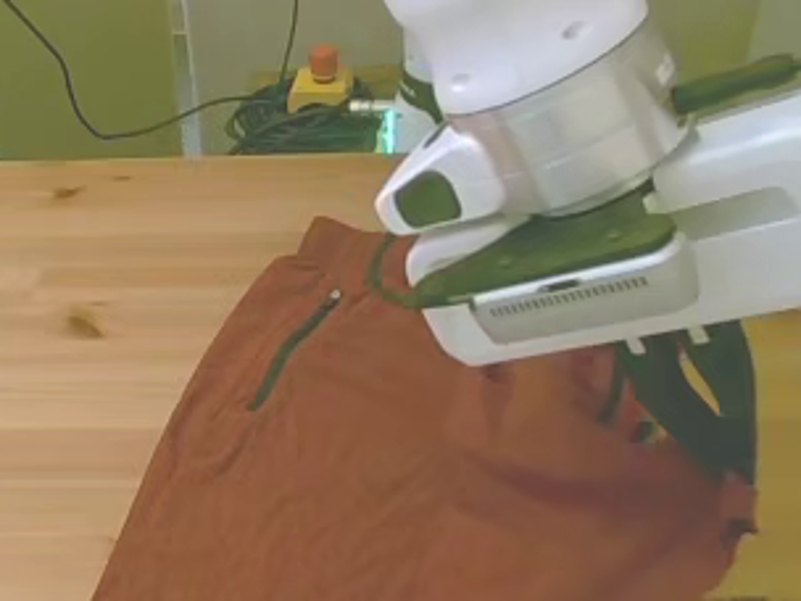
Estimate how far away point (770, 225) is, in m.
0.381
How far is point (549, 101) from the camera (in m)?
0.370
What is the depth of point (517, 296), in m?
0.452
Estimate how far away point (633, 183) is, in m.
0.393
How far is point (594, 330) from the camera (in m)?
0.442
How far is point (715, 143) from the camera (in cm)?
37.8
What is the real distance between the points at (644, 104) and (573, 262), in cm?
8.2
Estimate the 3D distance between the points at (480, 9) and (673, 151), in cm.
9.1
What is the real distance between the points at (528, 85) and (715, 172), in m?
0.077
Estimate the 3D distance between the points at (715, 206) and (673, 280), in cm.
3.7
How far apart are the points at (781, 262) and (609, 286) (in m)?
0.066
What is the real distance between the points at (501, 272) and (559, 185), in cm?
7.7
